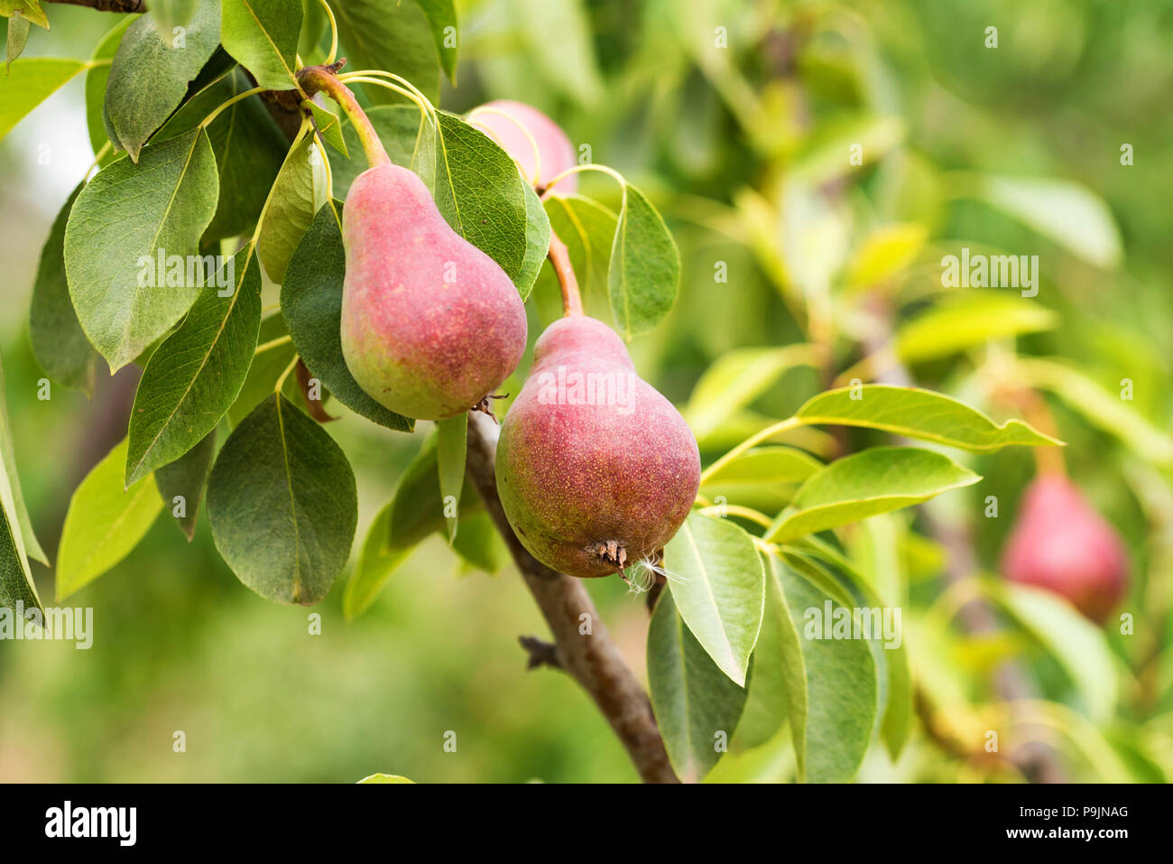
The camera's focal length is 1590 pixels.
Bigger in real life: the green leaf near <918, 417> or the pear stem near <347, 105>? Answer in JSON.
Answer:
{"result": "green leaf"}
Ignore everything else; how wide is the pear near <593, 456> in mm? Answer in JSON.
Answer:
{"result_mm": 57}
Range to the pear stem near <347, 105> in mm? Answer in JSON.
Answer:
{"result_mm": 459}
